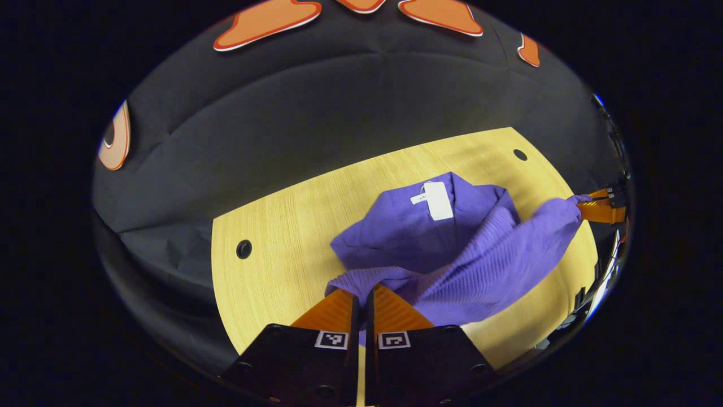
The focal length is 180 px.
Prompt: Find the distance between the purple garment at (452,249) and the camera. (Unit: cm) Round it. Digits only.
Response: 31

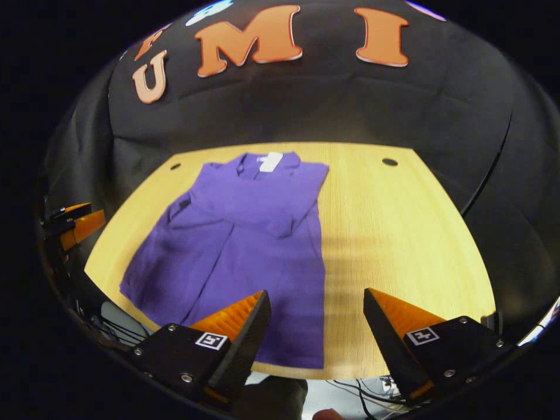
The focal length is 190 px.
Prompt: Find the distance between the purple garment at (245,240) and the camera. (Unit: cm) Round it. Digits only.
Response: 32

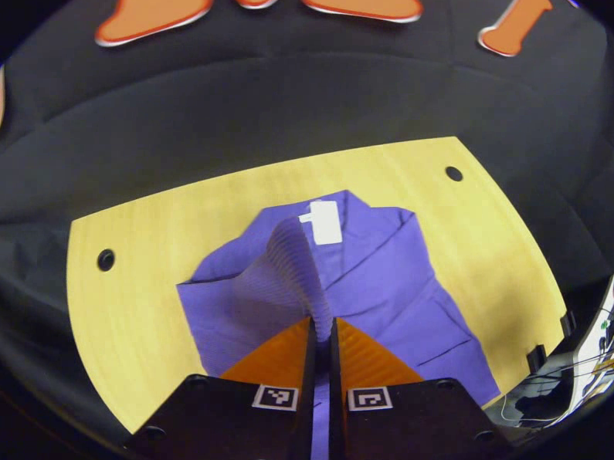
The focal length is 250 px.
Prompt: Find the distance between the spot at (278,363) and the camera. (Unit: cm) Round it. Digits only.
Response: 9

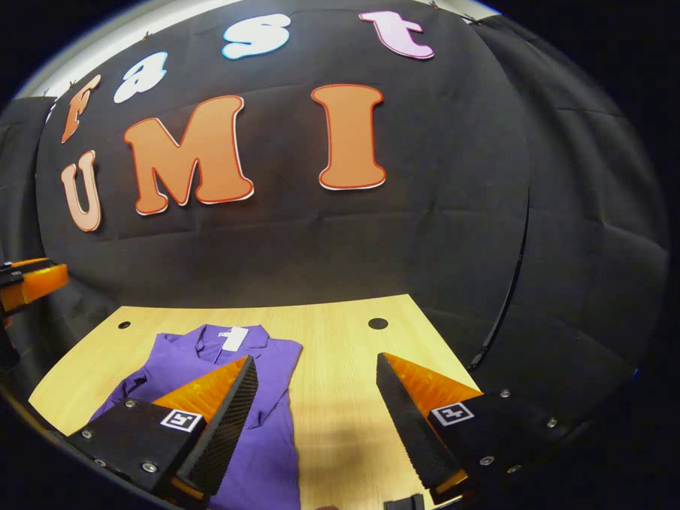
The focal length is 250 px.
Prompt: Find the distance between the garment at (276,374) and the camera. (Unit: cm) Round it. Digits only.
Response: 40

